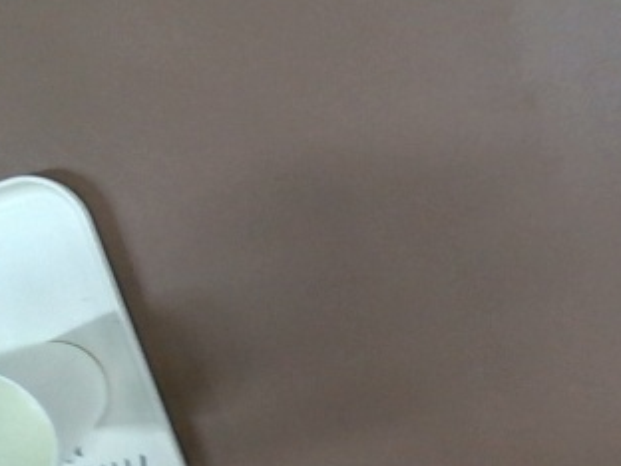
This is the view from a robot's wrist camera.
Identify whichever of the spot at pixel [150, 249] and the spot at pixel [578, 32] lies farther from the camera. Answer: The spot at pixel [150, 249]
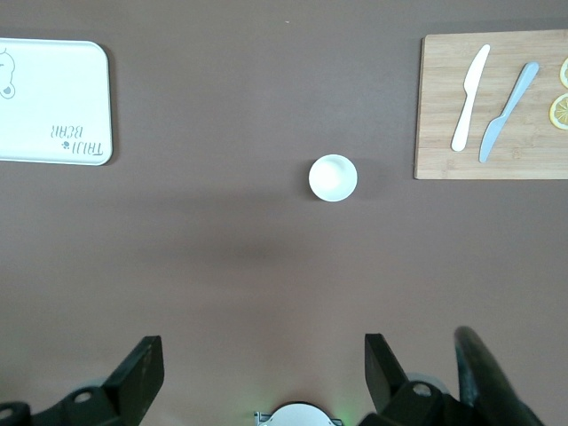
Identify whichever of the spot at pixel [33, 243] and the spot at pixel [280, 64] lies farther from the camera. Answer: The spot at pixel [33, 243]
